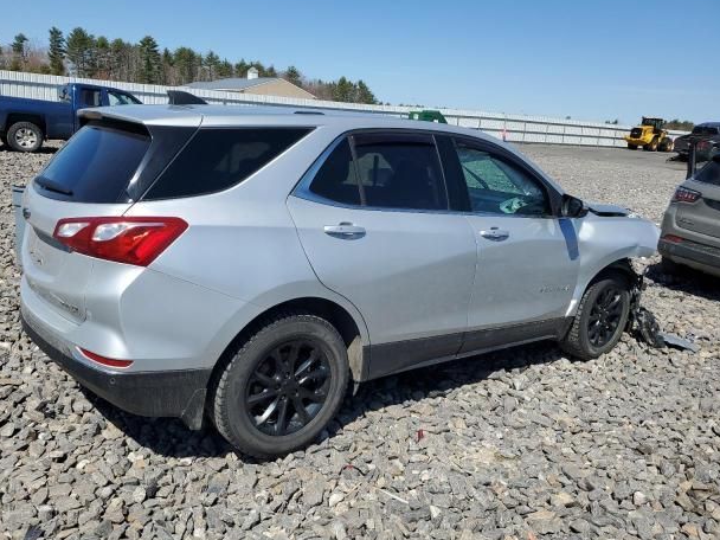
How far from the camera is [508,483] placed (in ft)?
10.8

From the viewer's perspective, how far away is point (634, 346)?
5354 mm

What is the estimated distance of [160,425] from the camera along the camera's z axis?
11.6ft

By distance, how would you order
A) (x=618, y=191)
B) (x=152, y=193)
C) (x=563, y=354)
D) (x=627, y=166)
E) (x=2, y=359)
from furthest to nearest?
(x=627, y=166) > (x=618, y=191) > (x=563, y=354) > (x=2, y=359) > (x=152, y=193)

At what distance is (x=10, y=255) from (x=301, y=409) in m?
4.42

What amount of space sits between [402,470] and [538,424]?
1.12 meters

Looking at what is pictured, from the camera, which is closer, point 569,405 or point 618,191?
point 569,405

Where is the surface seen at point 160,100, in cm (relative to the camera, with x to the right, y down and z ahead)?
(-875, -745, 2680)

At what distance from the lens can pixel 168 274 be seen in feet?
8.84

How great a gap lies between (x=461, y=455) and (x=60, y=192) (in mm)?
2562

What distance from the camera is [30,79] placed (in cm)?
2421

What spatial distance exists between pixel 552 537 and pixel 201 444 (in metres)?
1.86

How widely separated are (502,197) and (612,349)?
1940mm

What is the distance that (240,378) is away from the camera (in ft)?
9.82

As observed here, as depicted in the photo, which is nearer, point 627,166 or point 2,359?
point 2,359

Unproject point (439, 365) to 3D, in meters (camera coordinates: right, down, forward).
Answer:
(0.60, 0.72, 4.66)

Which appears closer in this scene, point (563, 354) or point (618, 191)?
point (563, 354)

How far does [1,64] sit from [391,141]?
72.2 metres

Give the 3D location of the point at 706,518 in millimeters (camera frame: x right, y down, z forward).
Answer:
(1764, 1264, 3164)

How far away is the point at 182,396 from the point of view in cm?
289

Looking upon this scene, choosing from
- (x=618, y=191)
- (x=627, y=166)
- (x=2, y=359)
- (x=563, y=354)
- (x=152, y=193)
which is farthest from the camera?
(x=627, y=166)

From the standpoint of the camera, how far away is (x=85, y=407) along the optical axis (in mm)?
3587

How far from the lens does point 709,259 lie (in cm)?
685
